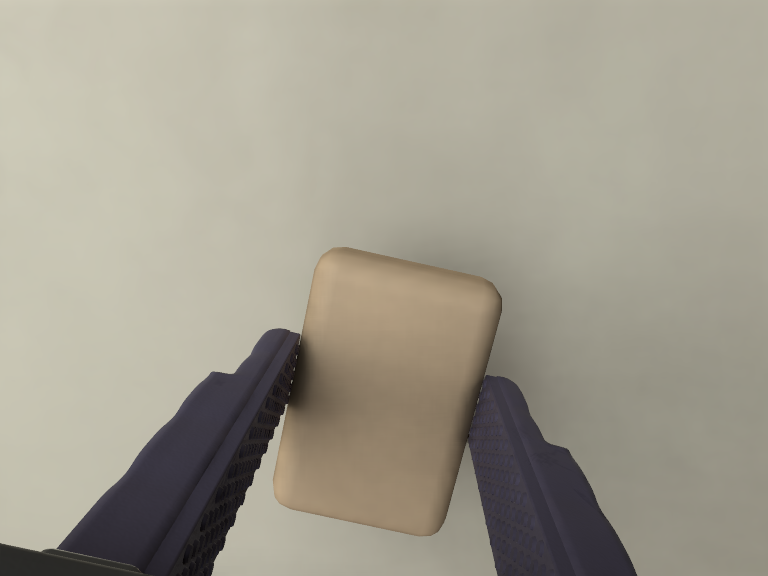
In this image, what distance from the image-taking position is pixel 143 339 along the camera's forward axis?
0.909ft

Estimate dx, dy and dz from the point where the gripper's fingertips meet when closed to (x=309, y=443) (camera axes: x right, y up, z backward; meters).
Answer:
(-0.024, -0.017, 0.004)

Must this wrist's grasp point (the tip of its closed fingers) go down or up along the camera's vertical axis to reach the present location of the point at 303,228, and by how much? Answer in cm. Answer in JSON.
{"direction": "up", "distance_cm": 5.7}

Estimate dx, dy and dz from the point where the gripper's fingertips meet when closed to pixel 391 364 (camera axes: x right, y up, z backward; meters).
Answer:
(0.002, 0.009, 0.010)

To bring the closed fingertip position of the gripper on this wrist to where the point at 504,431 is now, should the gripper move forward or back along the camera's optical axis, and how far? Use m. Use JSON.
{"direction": "back", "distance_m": 0.041}

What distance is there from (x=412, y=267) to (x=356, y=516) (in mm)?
84

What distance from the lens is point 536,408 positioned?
10.97 inches

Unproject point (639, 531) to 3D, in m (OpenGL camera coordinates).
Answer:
(0.117, -0.111, -0.290)

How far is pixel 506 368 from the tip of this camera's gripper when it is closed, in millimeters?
87

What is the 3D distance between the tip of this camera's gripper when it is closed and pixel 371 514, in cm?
4.2

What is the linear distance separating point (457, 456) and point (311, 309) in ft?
0.219

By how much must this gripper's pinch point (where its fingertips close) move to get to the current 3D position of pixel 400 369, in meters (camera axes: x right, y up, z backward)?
(0.005, 0.007, 0.010)

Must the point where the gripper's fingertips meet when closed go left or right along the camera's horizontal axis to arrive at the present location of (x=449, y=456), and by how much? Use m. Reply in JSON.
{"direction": "right", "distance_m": 0.020}

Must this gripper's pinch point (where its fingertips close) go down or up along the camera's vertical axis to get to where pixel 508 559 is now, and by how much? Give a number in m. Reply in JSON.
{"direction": "down", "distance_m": 0.026}

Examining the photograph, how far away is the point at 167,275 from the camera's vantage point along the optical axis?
0.888 feet

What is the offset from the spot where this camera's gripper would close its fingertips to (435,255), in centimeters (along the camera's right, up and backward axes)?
(2.1, 4.6, -6.0)

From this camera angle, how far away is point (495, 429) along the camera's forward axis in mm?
171

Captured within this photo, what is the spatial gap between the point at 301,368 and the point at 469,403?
0.054 metres

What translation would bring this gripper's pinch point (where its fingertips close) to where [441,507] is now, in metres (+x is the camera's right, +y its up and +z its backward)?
(0.018, -0.039, -0.001)

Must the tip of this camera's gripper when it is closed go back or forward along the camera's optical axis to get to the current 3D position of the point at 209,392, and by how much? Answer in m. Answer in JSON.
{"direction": "back", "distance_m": 0.061}
